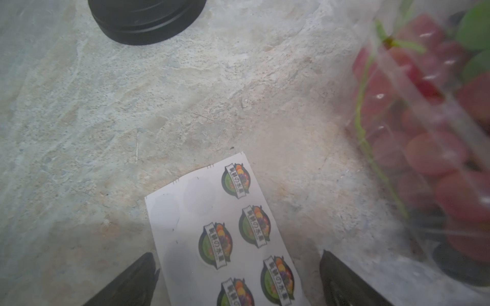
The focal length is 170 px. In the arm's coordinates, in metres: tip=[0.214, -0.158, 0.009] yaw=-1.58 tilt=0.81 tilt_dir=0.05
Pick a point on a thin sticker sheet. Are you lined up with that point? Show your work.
Thin sticker sheet: pixel (212, 212)
Where the gripper would land if lowered vertically: (238, 255)
Gap right in the picture ≈ -0.016 m
Gap up in the picture ≈ 0.023 m
Picture right, in the arm's axes = (cos(yaw), sin(yaw)) = (cos(-1.58), sin(-1.58)) = (-0.009, -1.000)
Picture up, in the arm's axes = (-sin(yaw), cos(yaw)) = (1.000, -0.009)
Move = gap right × picture right + gap up × picture up = -0.016 × (-0.009, -1.000) + 0.023 × (1.000, -0.009) = (0.023, 0.016) m
New position = tip + move = (0.214, -0.158) + (0.023, 0.016) = (0.237, -0.142) m
Length of the move = √(0.023² + 0.016²) = 0.028 m
Lined up (within 0.02 m)? 0.028 ≥ 0.02, so no
